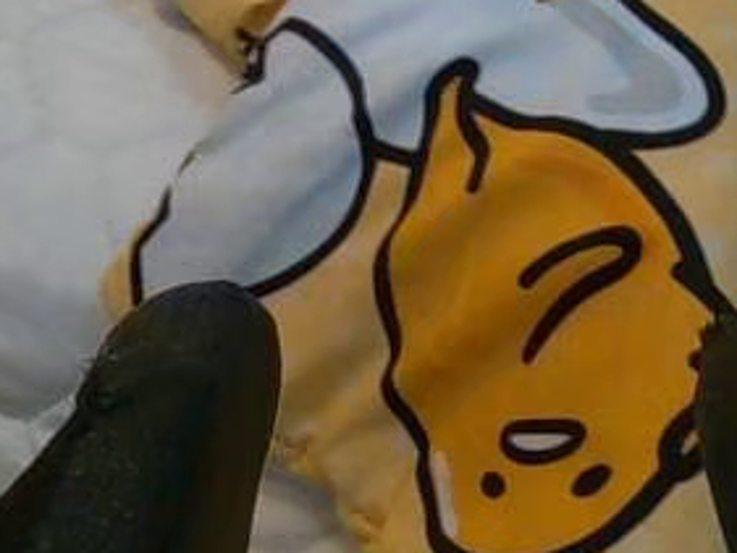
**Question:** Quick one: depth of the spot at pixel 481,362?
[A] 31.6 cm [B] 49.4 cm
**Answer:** A

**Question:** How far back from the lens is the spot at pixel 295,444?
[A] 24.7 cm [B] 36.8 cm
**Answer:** B

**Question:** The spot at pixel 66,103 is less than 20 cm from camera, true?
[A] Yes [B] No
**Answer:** B

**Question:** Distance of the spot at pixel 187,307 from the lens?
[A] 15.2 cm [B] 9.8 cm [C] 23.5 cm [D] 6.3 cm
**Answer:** B

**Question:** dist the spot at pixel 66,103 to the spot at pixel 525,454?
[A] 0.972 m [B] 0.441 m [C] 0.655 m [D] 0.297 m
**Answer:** D

